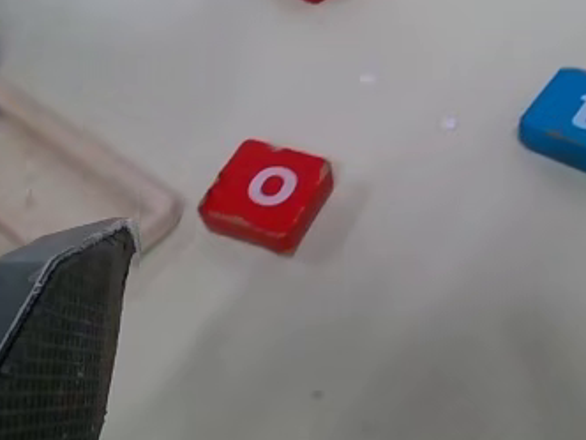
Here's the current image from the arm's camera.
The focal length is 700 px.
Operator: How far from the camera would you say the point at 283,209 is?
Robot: 20.1 cm.
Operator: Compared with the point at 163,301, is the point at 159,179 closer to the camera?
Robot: No.
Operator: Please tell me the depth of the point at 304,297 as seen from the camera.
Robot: 18.7 cm.
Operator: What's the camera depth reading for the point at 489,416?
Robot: 15.4 cm.
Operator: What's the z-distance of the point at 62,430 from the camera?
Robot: 7.5 cm.
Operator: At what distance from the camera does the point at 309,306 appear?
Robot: 18.4 cm.
